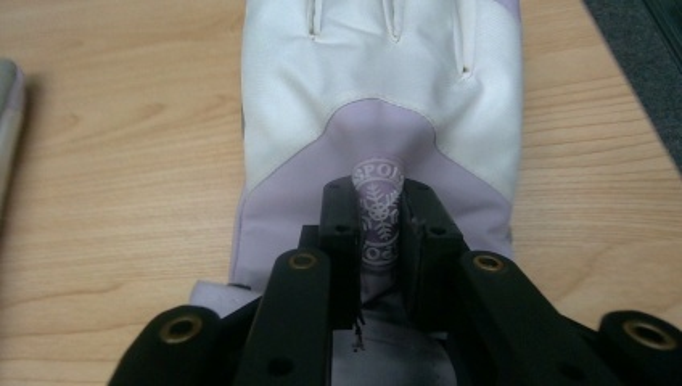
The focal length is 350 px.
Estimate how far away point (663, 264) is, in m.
0.120
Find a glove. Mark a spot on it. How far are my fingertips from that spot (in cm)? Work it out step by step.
Where the fingertips would meet: pixel (368, 213), depth ≈ 11.2 cm
Glove: pixel (382, 92), depth ≈ 9.3 cm
Ahead = object depth - fingertip depth = 9.3 - 11.2 = -1.9 cm
Right of the fingertips ≈ 0.2 cm
Down from the fingertips ≈ -3.3 cm
Distance = sqrt(ahead^2 + right^2 + down^2) = sqrt((-1.9)^2 + 0.2^2 + (-3.3)^2) = 3.8 cm
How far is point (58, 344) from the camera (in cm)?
13.6
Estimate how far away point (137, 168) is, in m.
0.169
